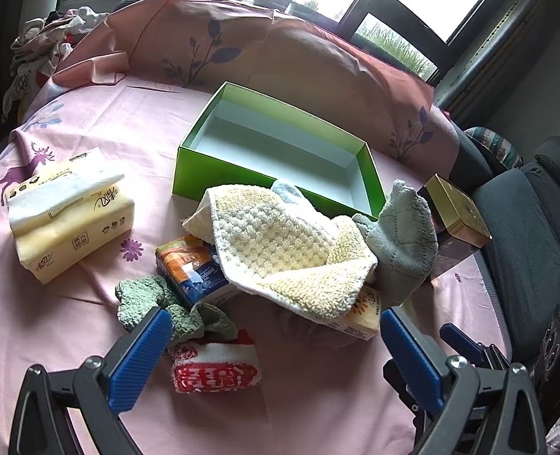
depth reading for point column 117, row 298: 16.5 cm
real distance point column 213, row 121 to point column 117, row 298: 32.2 cm
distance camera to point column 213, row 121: 38.5 cm
